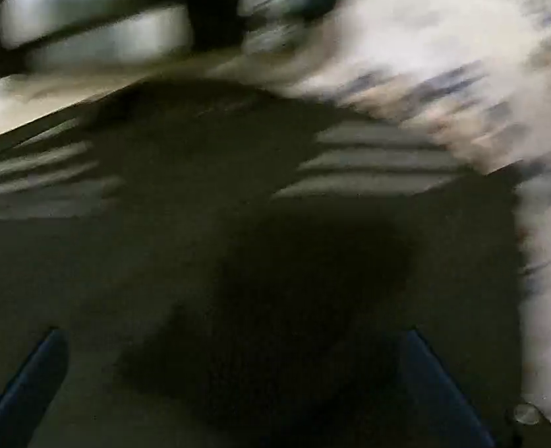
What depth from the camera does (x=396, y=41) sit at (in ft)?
1.03

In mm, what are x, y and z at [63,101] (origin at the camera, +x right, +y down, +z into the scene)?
(-161, -94, 267)

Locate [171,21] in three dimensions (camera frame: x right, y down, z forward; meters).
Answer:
(-0.058, -0.117, 0.206)

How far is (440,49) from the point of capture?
315 mm

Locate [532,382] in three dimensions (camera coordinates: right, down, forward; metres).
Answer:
(0.176, 0.106, 0.215)

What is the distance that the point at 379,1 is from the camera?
1.093 ft

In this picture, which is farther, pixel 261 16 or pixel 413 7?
pixel 413 7

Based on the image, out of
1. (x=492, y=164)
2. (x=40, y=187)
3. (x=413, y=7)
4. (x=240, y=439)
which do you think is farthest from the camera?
(x=413, y=7)

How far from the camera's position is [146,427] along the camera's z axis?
0.614ft

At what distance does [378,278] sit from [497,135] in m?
0.17

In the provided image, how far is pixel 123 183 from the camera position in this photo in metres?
0.24

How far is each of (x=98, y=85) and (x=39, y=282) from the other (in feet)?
0.49

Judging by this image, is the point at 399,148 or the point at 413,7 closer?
the point at 399,148

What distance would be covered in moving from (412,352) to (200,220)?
159 mm

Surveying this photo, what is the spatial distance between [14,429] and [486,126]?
0.34 m

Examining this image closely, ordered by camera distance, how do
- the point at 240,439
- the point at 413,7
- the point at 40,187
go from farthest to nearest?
the point at 413,7
the point at 40,187
the point at 240,439

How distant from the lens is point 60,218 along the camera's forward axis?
224 mm

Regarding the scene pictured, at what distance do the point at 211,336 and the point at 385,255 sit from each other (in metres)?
0.11

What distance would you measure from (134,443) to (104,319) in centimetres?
7.2

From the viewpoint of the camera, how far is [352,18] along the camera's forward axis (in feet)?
1.05

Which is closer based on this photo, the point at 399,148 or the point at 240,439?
the point at 240,439

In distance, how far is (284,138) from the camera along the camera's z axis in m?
0.26

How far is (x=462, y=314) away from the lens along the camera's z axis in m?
0.22
